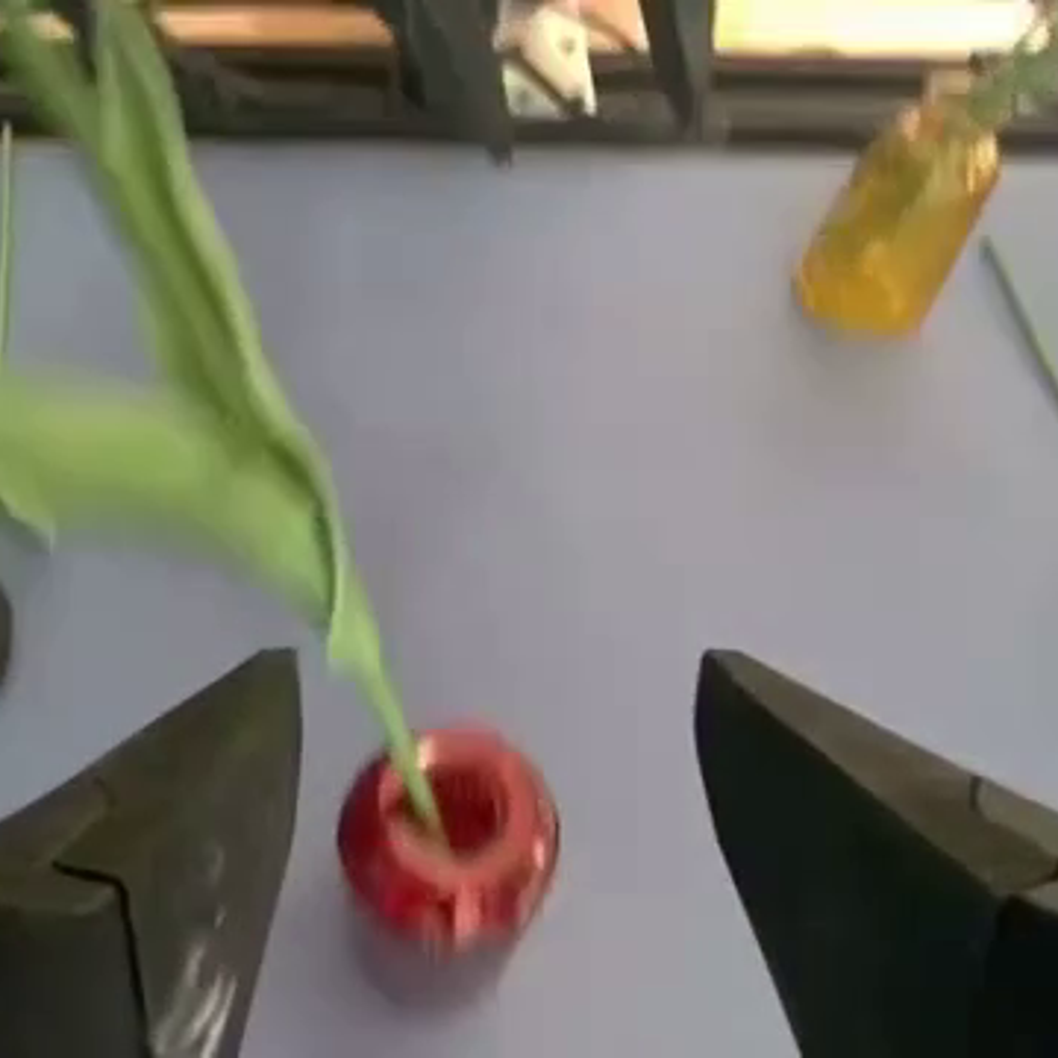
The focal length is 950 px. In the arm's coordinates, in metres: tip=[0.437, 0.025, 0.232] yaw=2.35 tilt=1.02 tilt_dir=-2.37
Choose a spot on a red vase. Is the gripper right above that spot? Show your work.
Red vase: at (445, 897)
Spot straight below the gripper: (458, 956)
Gap right in the picture ≈ -0.003 m
Gap up in the picture ≈ 0.010 m
Picture right, in the arm's axes = (cos(yaw), sin(yaw)) = (cos(2.35), sin(2.35)) = (-0.703, 0.711)
Picture up, in the arm's axes = (-sin(yaw), cos(yaw)) = (-0.711, -0.703)
Move = gap right × picture right + gap up × picture up = -0.003 × (-0.703, 0.711) + 0.010 × (-0.711, -0.703) = (-0.005, -0.009) m
Target = tip + move = (0.437, 0.025) + (-0.005, -0.009) = (0.432, 0.016) m
Distance to move = √((-0.005)² + (-0.009)²) = 0.010 m
Lined up (within 0.02 m)? 0.010 < 0.02, so yes
